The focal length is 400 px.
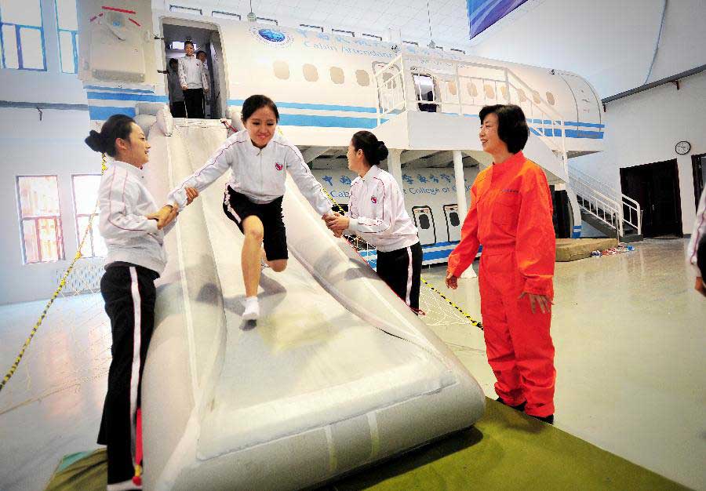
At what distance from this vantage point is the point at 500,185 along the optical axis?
6.15 ft

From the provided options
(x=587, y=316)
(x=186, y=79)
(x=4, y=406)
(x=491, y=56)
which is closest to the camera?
(x=4, y=406)

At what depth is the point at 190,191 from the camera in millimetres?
1994

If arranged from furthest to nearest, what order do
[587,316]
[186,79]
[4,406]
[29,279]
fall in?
[29,279]
[186,79]
[587,316]
[4,406]

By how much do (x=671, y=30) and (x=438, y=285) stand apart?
1061 centimetres

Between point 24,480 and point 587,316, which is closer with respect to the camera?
point 24,480

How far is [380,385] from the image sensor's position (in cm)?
157

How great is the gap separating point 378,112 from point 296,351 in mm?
6215

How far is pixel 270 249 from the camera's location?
231 centimetres

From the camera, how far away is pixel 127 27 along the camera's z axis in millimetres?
4637

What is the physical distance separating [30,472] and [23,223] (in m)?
11.3

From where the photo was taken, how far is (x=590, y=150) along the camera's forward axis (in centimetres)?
1126

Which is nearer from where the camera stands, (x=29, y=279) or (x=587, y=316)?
(x=587, y=316)

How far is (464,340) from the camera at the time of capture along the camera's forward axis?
3.43 m

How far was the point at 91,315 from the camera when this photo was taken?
680cm

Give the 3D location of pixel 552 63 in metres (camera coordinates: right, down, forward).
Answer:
(6.86, -6.24, 13.68)

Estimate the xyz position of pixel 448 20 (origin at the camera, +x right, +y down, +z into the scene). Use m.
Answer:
(3.19, -7.54, 13.32)

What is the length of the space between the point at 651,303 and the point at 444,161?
6.08 metres

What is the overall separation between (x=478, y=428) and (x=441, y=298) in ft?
12.4

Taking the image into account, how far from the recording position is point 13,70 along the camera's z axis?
1018cm

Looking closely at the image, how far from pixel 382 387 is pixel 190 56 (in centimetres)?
574

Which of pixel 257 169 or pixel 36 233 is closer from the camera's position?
pixel 257 169

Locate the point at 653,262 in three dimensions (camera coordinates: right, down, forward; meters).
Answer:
(5.14, 0.29, 6.80)
